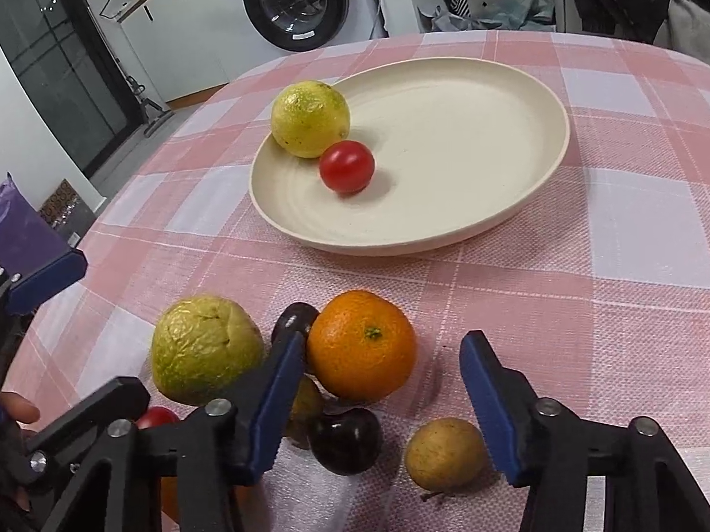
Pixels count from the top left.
Looking at the dark fruit at (346, 442) and the orange at (362, 339), which would measure shorter in length if you took a ruler to it?
dark fruit
Does the plate at (464, 140) have to move farther from or closer to the camera to get to the orange at (362, 339)?
closer
If someone slid the plate at (464, 140) over to the orange at (362, 339), would it travel up or down in the frame?
down
to bring the dark fruit at (346, 442) to the plate at (464, 140), closer to camera or farther from camera?
farther
left or right: which way does the plate at (464, 140) go to reach the dark fruit at (346, 442)?
left
